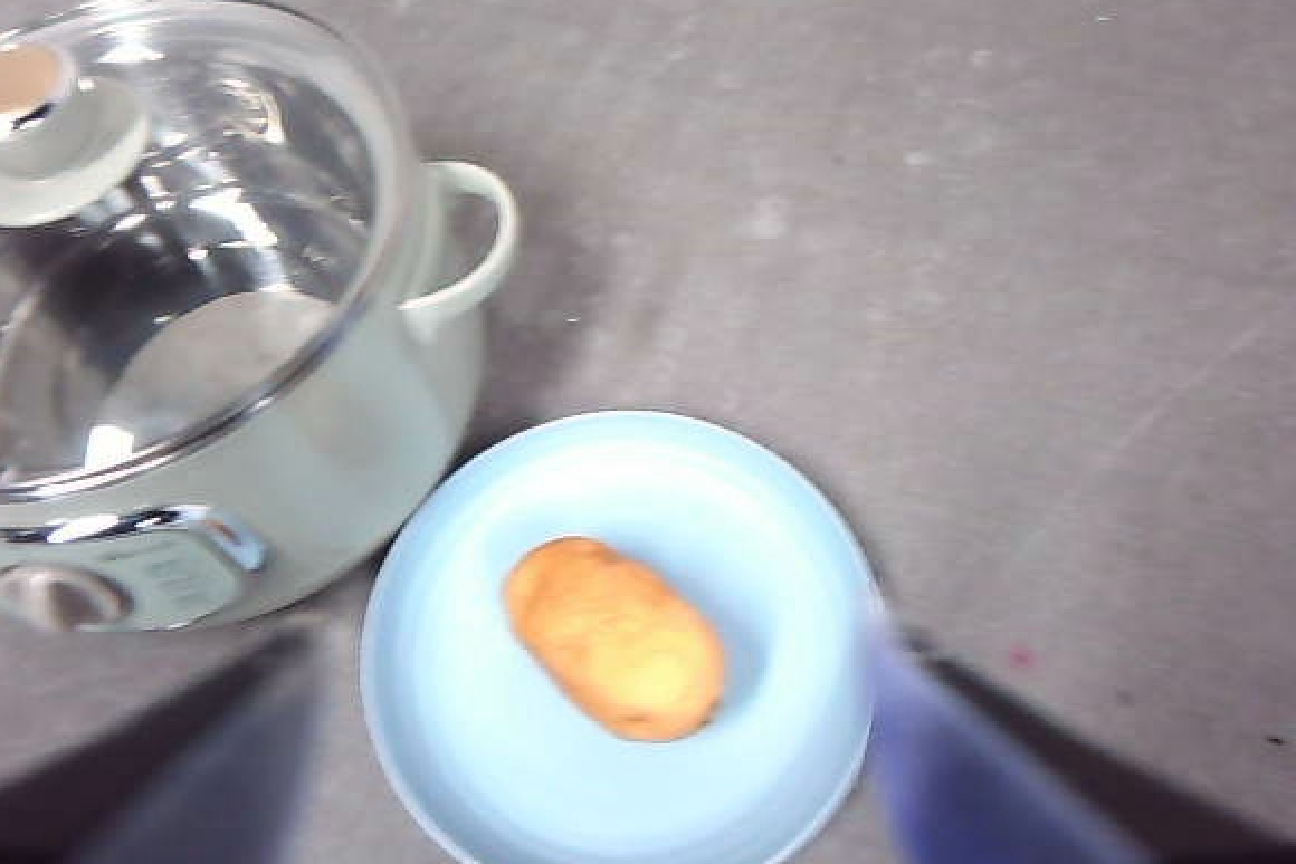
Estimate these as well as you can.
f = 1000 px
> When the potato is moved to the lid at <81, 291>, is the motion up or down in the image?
up
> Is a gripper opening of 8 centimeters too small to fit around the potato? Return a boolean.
false
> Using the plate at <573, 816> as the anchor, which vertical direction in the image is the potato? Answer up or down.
up
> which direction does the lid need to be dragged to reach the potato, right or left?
right
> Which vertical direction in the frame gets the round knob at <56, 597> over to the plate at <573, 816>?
down
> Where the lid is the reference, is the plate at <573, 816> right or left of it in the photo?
right
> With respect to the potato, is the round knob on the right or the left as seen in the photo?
left
